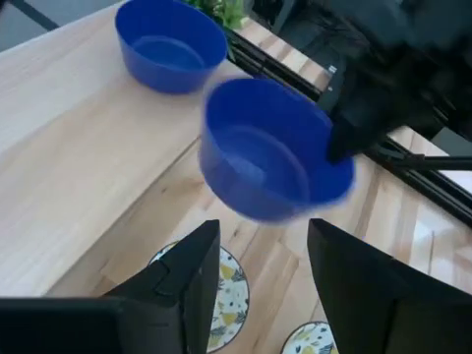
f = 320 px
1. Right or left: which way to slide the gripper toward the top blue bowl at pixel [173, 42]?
left
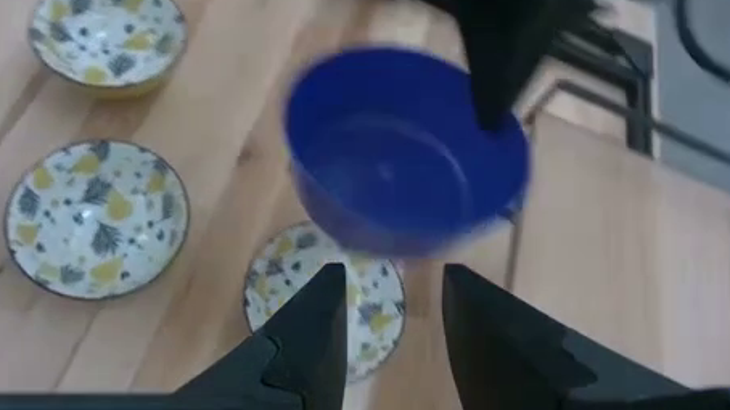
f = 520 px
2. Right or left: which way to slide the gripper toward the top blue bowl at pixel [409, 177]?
right
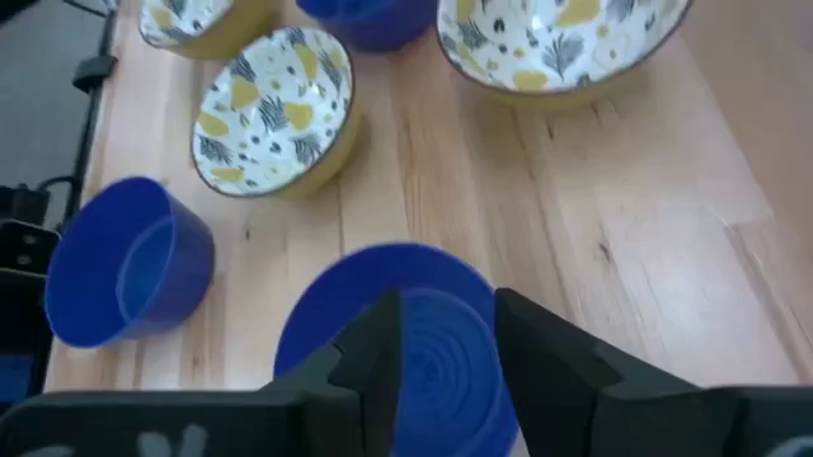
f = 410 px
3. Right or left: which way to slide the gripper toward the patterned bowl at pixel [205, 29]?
left
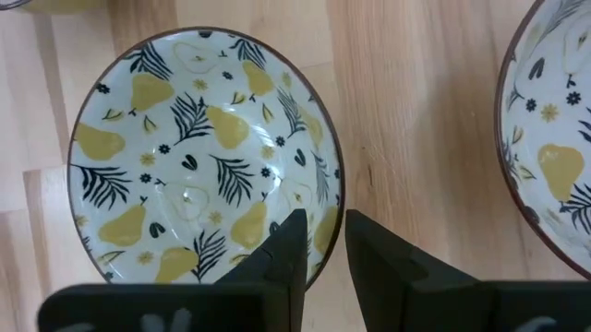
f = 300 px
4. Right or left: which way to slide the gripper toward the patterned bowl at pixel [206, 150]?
left
